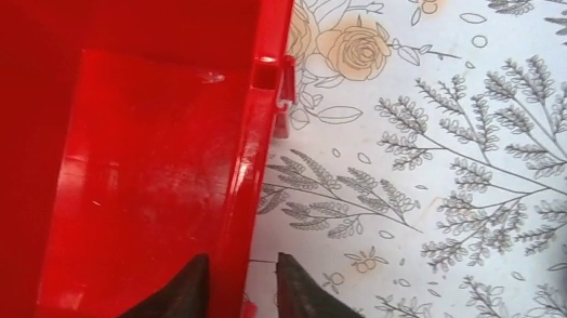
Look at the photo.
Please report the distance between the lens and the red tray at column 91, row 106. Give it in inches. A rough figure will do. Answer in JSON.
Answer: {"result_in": 8}
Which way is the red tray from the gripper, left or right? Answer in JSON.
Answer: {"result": "left"}
